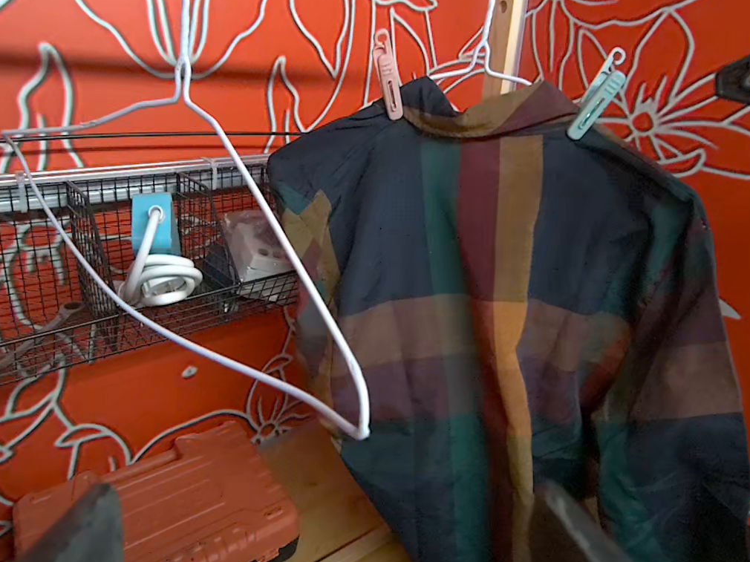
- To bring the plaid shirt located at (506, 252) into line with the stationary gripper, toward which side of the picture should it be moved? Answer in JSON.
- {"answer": "left"}
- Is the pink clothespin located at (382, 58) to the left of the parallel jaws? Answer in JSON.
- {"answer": false}
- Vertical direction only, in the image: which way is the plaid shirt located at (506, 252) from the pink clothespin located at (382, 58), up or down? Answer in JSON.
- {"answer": "down"}
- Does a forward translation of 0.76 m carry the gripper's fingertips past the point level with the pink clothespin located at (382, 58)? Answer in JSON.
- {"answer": true}
